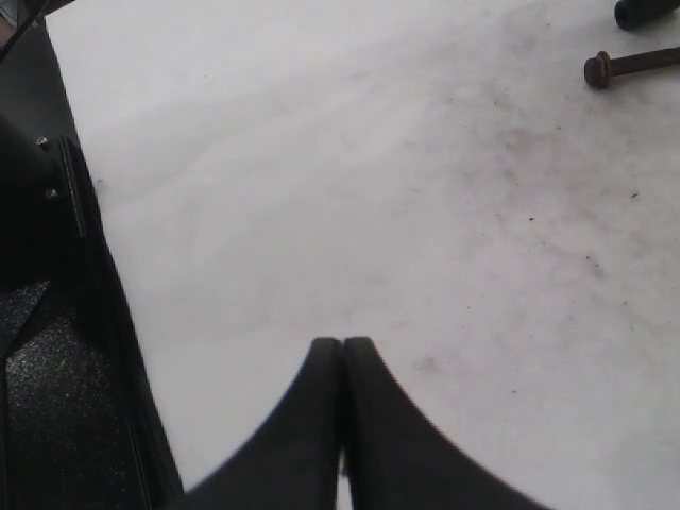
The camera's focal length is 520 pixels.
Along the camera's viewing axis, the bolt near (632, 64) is 30 centimeters out.
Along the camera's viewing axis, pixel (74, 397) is 28 centimeters out.
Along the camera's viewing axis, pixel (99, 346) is 29 centimeters out.
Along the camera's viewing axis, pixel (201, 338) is 28 centimeters out.
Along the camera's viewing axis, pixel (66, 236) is 35 centimeters out.
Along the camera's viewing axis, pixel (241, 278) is 30 centimeters out.
